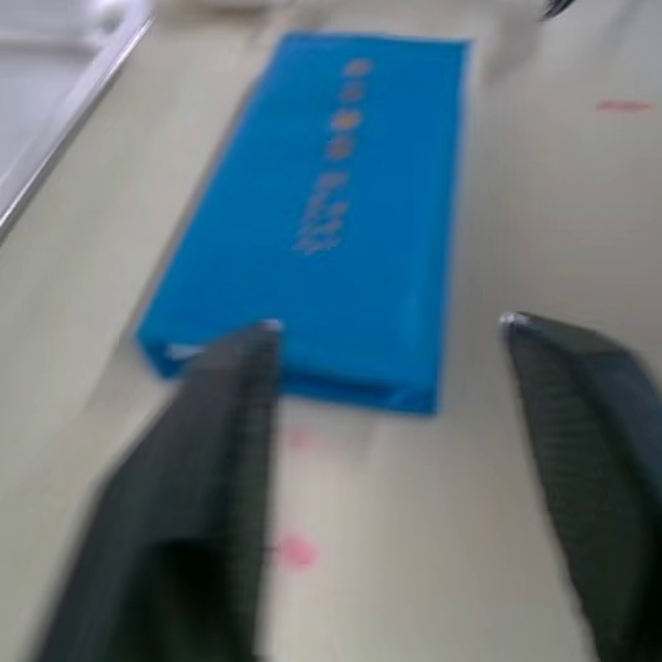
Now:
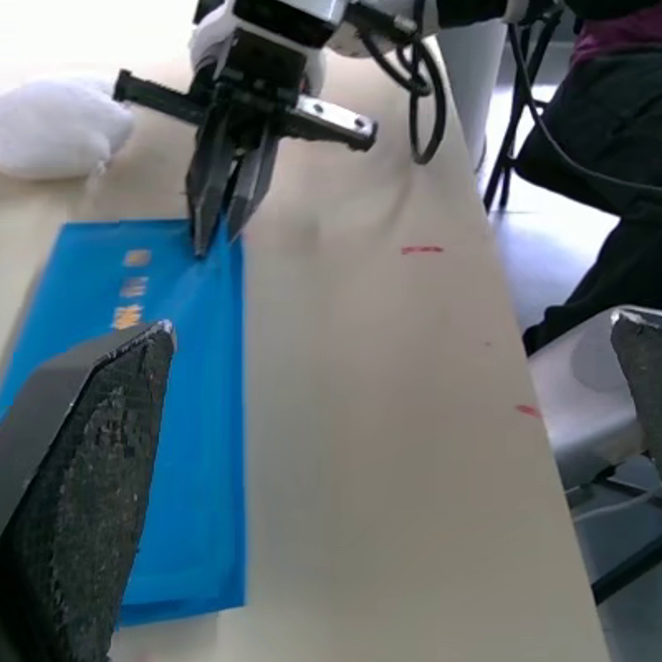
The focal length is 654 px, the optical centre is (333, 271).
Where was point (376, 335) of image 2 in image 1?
[566, 179]
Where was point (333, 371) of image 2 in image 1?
[516, 207]
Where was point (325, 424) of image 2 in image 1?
[504, 254]
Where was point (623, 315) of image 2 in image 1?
on the gripper
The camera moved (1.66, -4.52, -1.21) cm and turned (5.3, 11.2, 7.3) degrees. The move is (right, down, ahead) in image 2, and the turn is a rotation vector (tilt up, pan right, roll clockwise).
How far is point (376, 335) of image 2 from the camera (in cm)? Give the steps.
Match in image 1: (566, 179)
Lens distortion: small
With the camera's turn undone = (566, 179) rotated by (-5.3, -11.2, -7.3) degrees = (420, 224)
Shift in y = 224 - 335 = -111 px
Pixels from centre = 224 - 271 = -47 px
Depth = (focal length * move down - pixels from centre * move ahead) / shift = (654 * (-4.52) - (-47) * (-1.21)) / (-111) = (-2956.08 - 56.87) / (-111) = -3012.95 / (-111) = 27.1 cm
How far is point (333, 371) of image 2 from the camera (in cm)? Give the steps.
Match in image 1: (516, 207)
Lens distortion: small
With the camera's turn undone = (516, 207) rotated by (-5.3, -11.2, -7.3) degrees = (378, 255)
Shift in y = 255 - 371 = -116 px
Pixels from centre = 255 - 271 = -16 px
Depth = (focal length * move down - pixels from centre * move ahead) / shift = (654 * (-4.52) - (-16) * (-1.21)) / (-116) = (-2956.08 - 19.36) / (-116) = -2975.44 / (-116) = 25.7 cm
